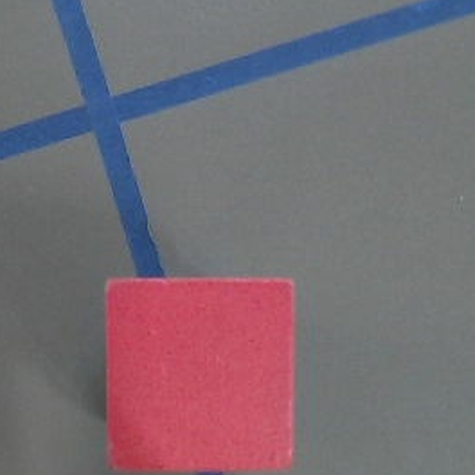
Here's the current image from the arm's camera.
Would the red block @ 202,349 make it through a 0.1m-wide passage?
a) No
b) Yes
b) Yes
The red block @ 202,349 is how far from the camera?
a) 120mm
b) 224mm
b) 224mm
